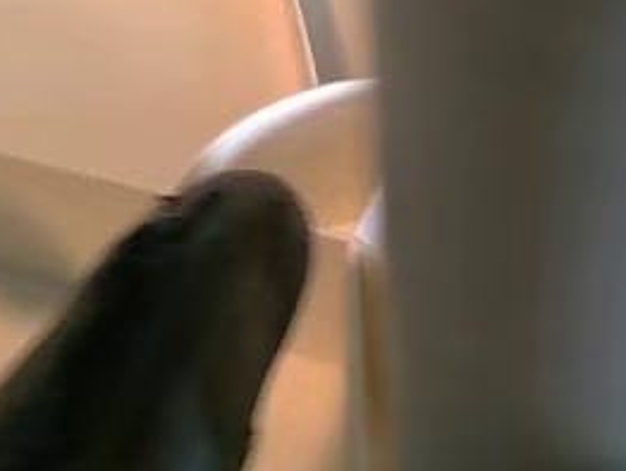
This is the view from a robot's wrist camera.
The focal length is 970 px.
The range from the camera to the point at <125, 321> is 2.9 inches.
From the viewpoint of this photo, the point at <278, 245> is 3.5 inches away.
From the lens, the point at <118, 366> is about 2.7 inches away.
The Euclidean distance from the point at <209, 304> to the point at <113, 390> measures 0.4 inches.
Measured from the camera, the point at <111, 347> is 2.8 inches away.
